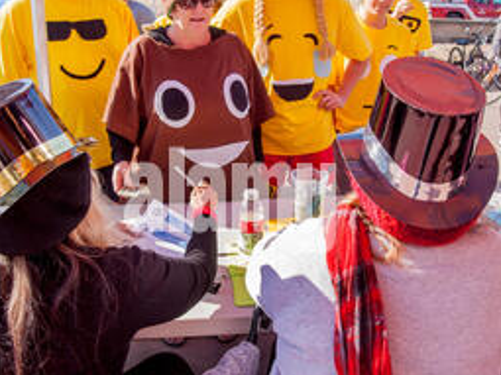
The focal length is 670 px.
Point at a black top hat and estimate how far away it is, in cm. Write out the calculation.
Position in the image: (425, 146)
Endpoints: (417, 57), (433, 230)
Size in pixels = √((433 − 417)² + (230 − 57)²) = 174 px
Real size ≈ 29.5 cm
Distance = focal length × real size / size in pixels = 670 × 29.5 / 174 = 113.6 cm
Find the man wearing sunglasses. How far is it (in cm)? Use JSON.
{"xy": [69, 42], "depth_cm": 247.3}
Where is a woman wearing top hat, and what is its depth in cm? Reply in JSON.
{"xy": [391, 301], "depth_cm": 113.7}
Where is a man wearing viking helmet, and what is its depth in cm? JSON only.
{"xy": [297, 38], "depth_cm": 232.4}
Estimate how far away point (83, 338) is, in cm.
121.4
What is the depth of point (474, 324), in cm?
113.7
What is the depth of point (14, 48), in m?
2.414
